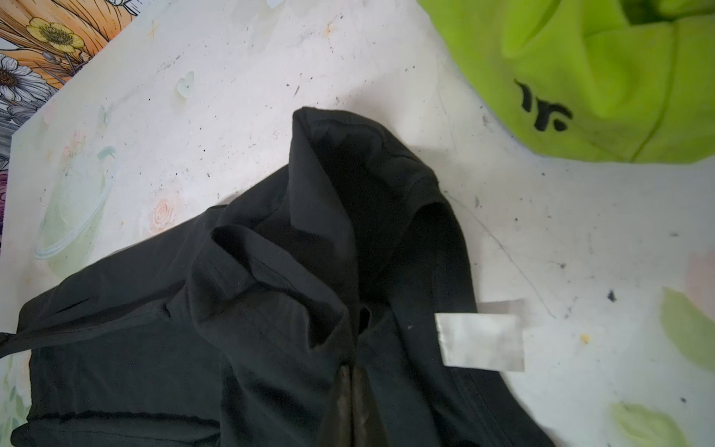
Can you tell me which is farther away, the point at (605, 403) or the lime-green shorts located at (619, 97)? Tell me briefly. The point at (605, 403) is further away.
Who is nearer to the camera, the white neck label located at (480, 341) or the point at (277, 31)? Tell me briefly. The nearer one is the white neck label located at (480, 341).
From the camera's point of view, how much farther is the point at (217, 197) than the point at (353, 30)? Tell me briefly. The point at (217, 197) is farther by 0.048 metres.
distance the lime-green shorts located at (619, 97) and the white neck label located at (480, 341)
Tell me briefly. ~0.129 metres
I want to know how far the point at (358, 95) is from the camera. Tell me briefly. 0.216 metres from the camera.
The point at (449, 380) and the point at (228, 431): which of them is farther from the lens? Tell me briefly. The point at (228, 431) is deeper.
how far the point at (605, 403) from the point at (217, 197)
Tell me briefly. ~0.339 metres
